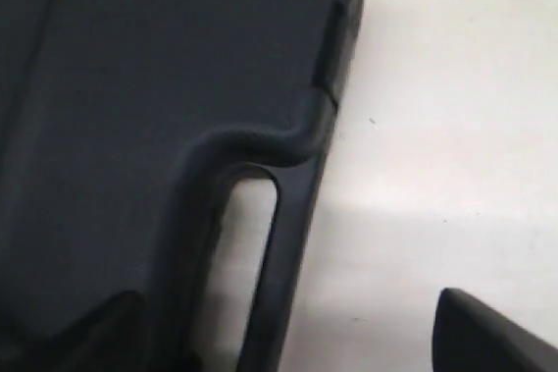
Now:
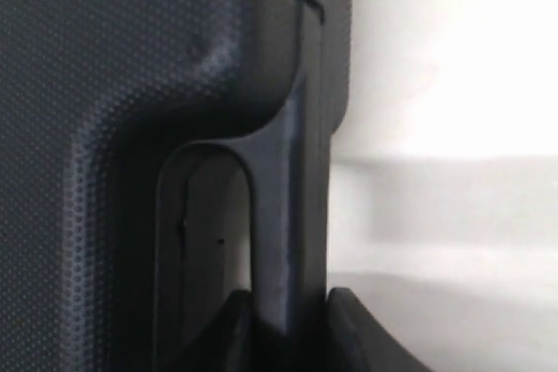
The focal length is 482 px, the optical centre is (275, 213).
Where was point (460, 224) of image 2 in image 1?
hidden
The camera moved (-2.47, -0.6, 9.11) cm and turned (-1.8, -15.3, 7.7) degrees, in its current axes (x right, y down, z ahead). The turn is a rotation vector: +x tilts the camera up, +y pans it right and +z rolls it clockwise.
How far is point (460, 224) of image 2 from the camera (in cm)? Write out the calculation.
In image 1: hidden, so can't triangulate
Depth ≈ 14.3 cm
